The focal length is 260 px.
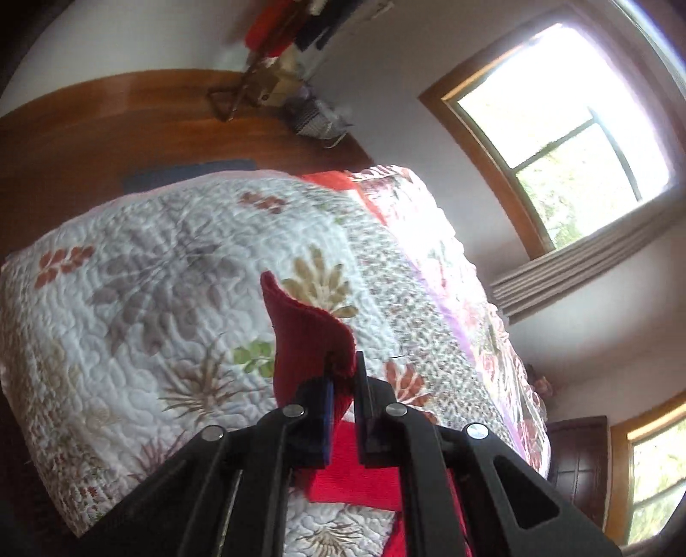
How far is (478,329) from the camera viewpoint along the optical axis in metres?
1.13

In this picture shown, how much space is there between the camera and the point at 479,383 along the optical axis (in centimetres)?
50.2

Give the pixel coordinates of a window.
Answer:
(570, 145)

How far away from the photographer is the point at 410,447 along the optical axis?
6.1 cm

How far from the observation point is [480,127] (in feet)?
4.76

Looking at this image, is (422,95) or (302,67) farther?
(302,67)

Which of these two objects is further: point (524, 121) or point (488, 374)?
point (524, 121)

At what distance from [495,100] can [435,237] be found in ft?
4.34

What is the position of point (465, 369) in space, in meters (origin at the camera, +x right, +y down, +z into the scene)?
(0.257, 0.164, 0.491)

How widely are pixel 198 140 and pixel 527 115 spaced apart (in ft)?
7.06

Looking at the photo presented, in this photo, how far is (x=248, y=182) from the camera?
0.38 meters

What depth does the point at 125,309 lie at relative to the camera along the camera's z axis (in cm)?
19.8

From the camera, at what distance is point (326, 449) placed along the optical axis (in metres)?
0.07

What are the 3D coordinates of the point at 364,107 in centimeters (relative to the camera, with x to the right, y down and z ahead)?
(17.1, -146.3, 171.8)

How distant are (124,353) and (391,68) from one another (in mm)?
2246

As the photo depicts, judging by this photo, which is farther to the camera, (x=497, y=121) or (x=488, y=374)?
(x=497, y=121)

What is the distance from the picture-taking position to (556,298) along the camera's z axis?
4.440 feet

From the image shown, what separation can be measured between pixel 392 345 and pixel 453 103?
75.68 inches
